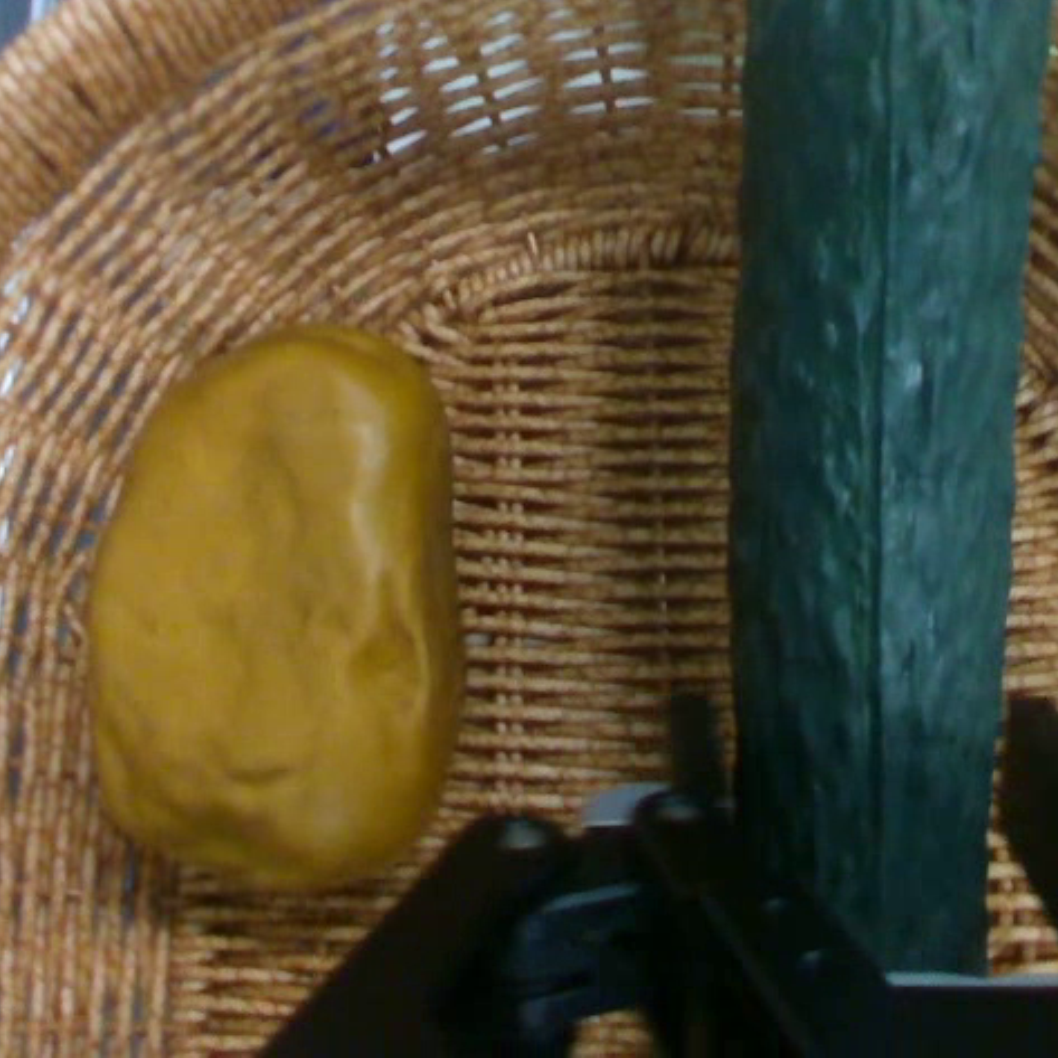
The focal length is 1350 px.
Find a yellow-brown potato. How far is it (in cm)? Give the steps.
Pixel: (276, 600)
Endpoints: (275, 334), (275, 889)
Apparent size = 889 - 334 = 555 px
Physical size ≈ 8.7 cm
Distance = focal length * physical size / apparent size = 1350 * 8.7 / 555 = 21.2 cm
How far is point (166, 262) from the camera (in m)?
0.249
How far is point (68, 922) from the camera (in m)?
0.241
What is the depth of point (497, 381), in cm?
26.5
